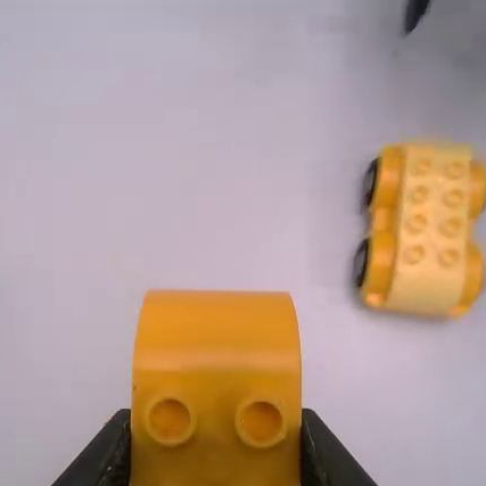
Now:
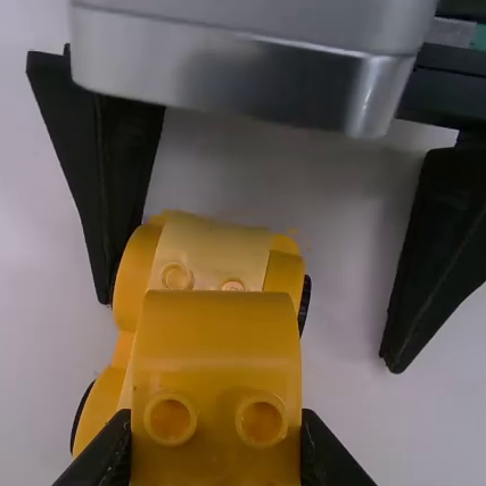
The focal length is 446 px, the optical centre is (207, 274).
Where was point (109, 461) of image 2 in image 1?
on the gripper
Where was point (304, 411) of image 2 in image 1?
on the gripper
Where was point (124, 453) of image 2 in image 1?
on the gripper
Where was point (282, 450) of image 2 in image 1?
moved
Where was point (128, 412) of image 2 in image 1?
on the gripper
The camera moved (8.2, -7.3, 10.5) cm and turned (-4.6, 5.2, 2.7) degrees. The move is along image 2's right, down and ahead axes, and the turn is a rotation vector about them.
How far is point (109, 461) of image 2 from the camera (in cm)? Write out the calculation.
Match in image 1: it moves with the camera, so can't triangulate
Estimated depth: about 7.0 cm
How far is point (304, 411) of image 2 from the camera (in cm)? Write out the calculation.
Match in image 1: it moves with the camera, so can't triangulate
Estimated depth: about 9.0 cm
